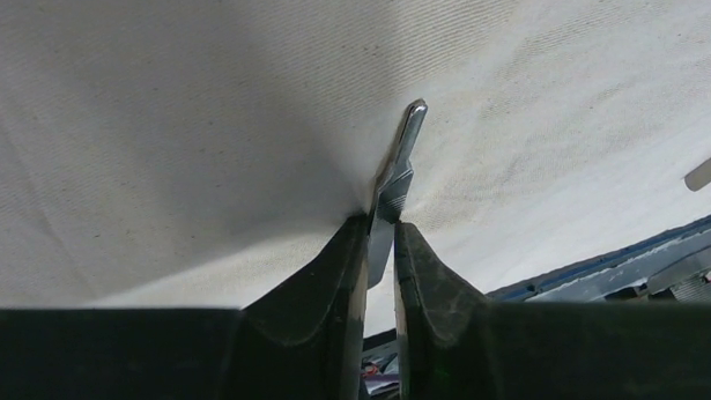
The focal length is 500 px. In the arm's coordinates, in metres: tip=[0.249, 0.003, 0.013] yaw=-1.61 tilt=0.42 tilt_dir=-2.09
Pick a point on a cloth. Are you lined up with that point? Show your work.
Cloth: at (172, 50)
Spot straight below the gripper: (376, 223)
Gap right in the picture ≈ -0.028 m
Gap up in the picture ≈ 0.089 m
Picture right, in the arm's axes = (cos(yaw), sin(yaw)) = (cos(-1.61), sin(-1.61)) = (-0.039, -0.999)
Picture up, in the arm's axes = (-sin(yaw), cos(yaw)) = (0.999, -0.039)
Move = gap right * picture right + gap up * picture up = -0.028 * (-0.039, -0.999) + 0.089 * (0.999, -0.039) = (0.090, 0.025) m
Target = tip + move = (0.249, 0.003) + (0.090, 0.025) = (0.339, 0.028) m
Length of the move = sqrt(0.090^2 + 0.025^2) = 0.093 m
Lined up (within 0.02 m)? 0.093 >= 0.02, so no
